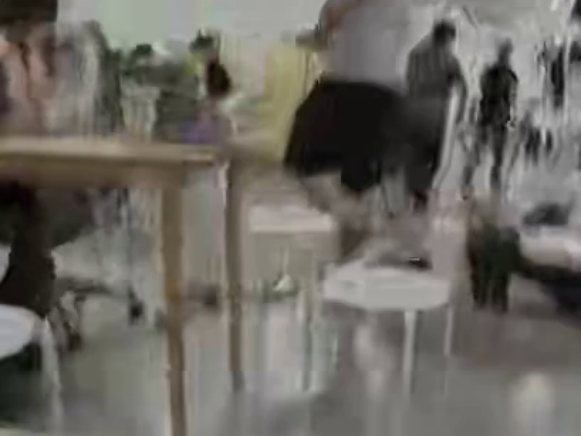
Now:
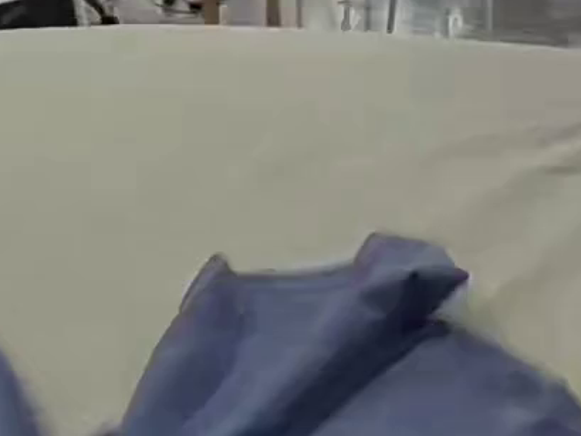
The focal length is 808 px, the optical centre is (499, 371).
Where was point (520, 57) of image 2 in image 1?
out of view
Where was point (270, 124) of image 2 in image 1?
out of view
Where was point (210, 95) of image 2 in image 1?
out of view
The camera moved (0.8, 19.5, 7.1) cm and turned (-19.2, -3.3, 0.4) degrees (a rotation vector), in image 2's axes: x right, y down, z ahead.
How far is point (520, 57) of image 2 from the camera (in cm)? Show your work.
Same point in image 1: out of view, so can't triangulate
Depth by eye ≈ 77.1 cm
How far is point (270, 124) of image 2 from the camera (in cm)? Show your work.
Same point in image 1: out of view, so can't triangulate
Depth by eye ≈ 58.7 cm
